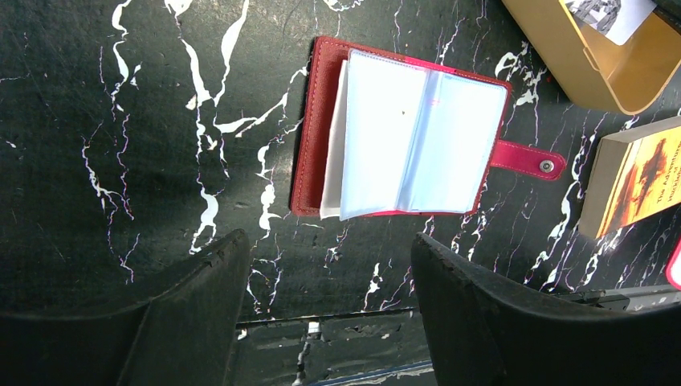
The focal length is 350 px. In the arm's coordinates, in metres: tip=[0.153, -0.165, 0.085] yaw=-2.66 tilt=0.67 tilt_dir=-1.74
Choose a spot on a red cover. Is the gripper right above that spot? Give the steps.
Red cover: pixel (516, 157)
Going straight down, the gripper lands at: (278, 188)
Error right in the image ≈ 0.189 m
Error up in the image ≈ 0.003 m
Image right, in the arm's axes = (cos(yaw), sin(yaw)) = (cos(-2.66), sin(-2.66)) = (-0.886, -0.463)
Image up, in the arm's axes = (-sin(yaw), cos(yaw)) = (0.463, -0.886)
Move = error right × image right + error up × image up = 0.189 × (-0.886, -0.463) + 0.003 × (0.463, -0.886) = (-0.166, -0.090) m
New position = tip + move = (0.153, -0.165) + (-0.166, -0.090) = (-0.013, -0.255) m
Length of the move = √((-0.166)² + (-0.090)²) = 0.189 m
Lined up (within 0.02 m)? 0.189 ≥ 0.02, so no
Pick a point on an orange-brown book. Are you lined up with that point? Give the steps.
Orange-brown book: pixel (632, 189)
Going straight down, the gripper lands at: (278, 188)
Error right in the image ≈ 0.365 m
Error up in the image ≈ -0.047 m
Image right, in the arm's axes = (cos(yaw), sin(yaw)) = (cos(-2.66), sin(-2.66)) = (-0.886, -0.463)
Image up, in the arm's axes = (-sin(yaw), cos(yaw)) = (0.463, -0.886)
Move = error right × image right + error up × image up = 0.365 × (-0.886, -0.463) + (-0.047) × (0.463, -0.886) = (-0.345, -0.127) m
New position = tip + move = (0.153, -0.165) + (-0.345, -0.127) = (-0.192, -0.292) m
Length of the move = √((-0.345)² + (-0.127)²) = 0.368 m
Lined up (within 0.02 m)? 0.368 ≥ 0.02, so no
